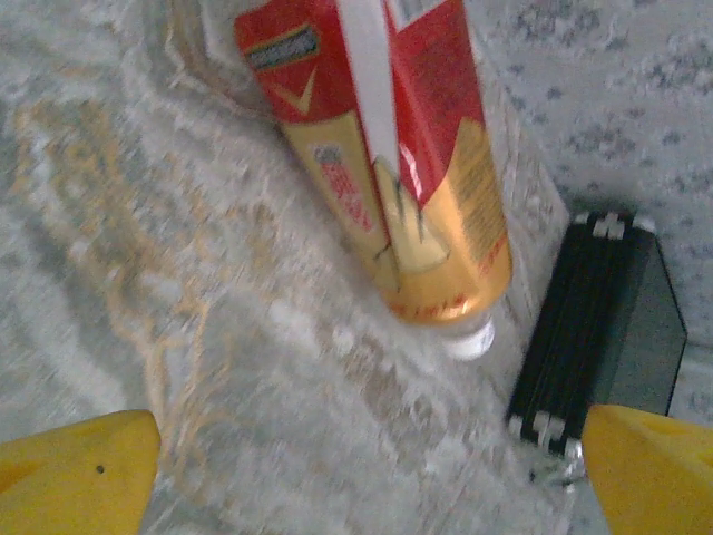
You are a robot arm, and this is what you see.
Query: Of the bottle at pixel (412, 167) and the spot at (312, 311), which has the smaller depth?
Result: bottle at pixel (412, 167)
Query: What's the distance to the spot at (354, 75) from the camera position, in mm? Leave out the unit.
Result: 125
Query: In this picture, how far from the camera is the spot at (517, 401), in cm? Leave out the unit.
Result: 35.6
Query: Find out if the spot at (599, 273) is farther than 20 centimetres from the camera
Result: yes
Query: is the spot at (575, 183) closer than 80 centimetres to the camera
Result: yes
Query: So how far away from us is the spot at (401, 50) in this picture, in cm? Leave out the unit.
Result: 12.5
